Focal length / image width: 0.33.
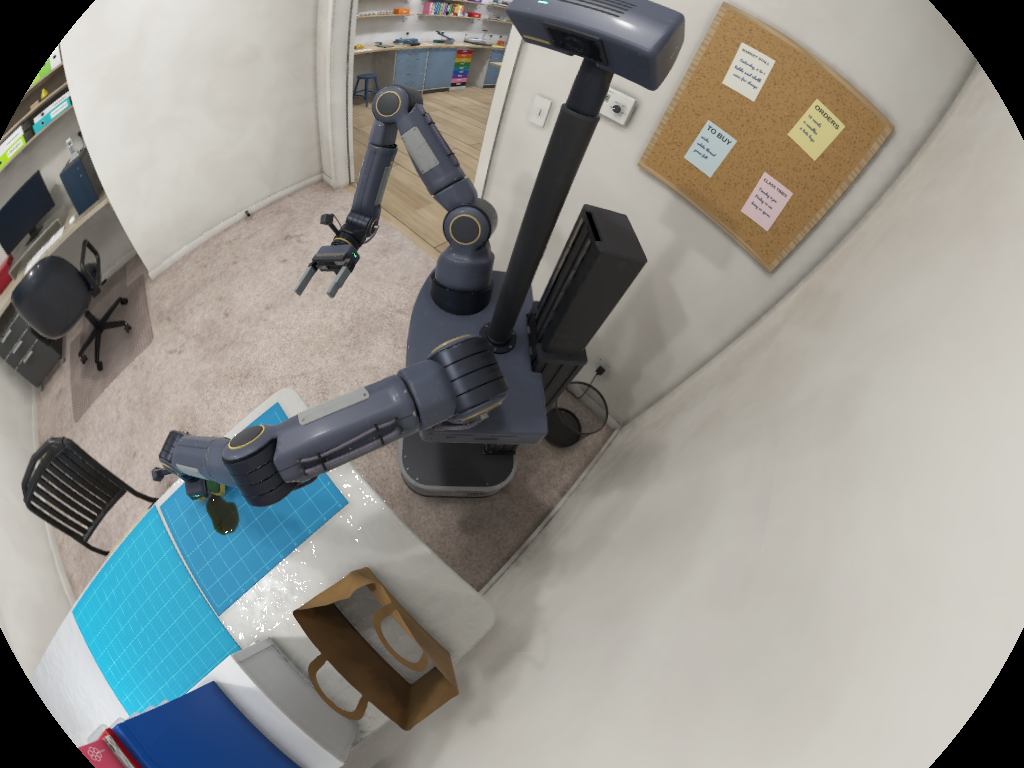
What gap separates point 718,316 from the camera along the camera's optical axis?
1037 mm

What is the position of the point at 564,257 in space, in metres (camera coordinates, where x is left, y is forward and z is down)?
(-0.099, 0.611, -0.239)

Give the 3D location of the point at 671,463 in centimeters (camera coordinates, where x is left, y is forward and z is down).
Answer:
(-41.2, 80.1, 20.5)

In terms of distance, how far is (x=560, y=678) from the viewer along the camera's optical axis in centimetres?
40.0

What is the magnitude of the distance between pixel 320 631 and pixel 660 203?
1.41 metres

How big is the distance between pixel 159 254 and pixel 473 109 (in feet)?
13.90

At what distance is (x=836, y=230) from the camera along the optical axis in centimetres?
57.2

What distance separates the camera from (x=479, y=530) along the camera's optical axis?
142.3 cm

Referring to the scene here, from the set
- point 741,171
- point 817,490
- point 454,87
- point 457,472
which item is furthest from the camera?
point 454,87

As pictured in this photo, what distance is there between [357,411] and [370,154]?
58.5cm

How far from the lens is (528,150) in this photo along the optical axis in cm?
111.5

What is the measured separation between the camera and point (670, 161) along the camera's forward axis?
2.643 ft

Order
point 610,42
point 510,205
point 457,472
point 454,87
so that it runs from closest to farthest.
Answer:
point 610,42
point 457,472
point 510,205
point 454,87

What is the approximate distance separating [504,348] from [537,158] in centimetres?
86.8

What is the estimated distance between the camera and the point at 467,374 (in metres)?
0.48

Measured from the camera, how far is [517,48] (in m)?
0.80

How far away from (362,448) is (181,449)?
1.198 feet

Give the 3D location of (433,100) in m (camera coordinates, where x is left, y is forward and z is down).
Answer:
(1.145, 3.689, -4.136)

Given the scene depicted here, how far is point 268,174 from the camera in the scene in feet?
6.08

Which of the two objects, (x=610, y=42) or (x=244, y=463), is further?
(x=244, y=463)

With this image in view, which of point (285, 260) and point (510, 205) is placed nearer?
point (510, 205)

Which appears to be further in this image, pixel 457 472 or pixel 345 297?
pixel 345 297

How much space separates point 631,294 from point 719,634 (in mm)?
1200
